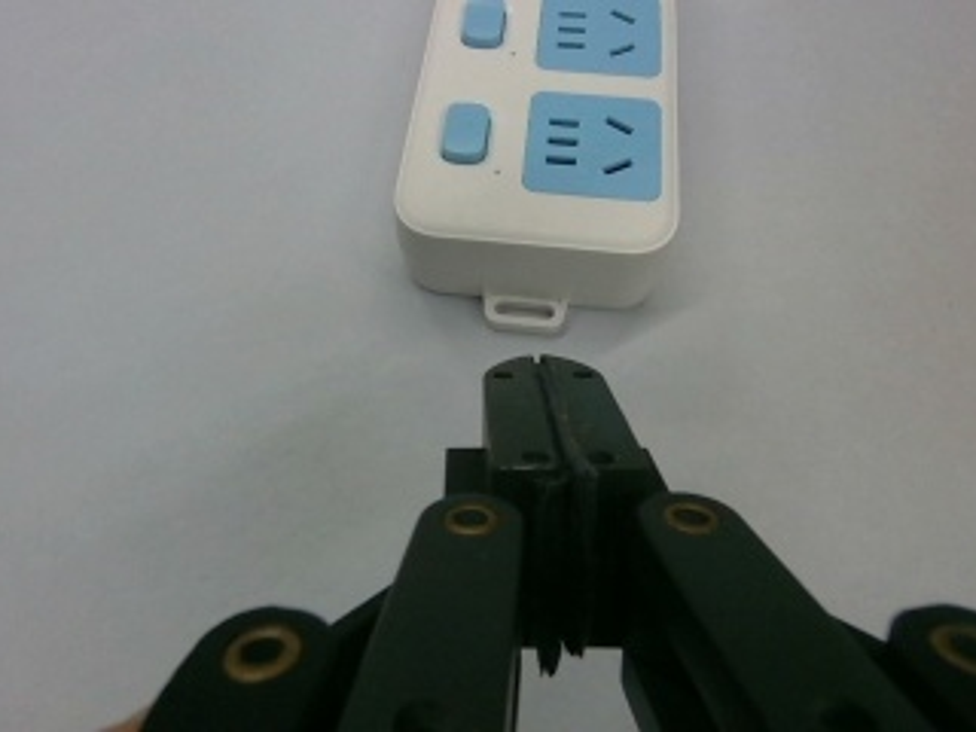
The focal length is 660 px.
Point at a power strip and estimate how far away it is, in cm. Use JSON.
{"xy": [535, 190], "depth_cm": 16.5}
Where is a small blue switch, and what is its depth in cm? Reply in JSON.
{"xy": [465, 141], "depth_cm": 17.0}
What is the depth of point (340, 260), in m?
0.192
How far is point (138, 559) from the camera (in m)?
0.157
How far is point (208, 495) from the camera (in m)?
0.163
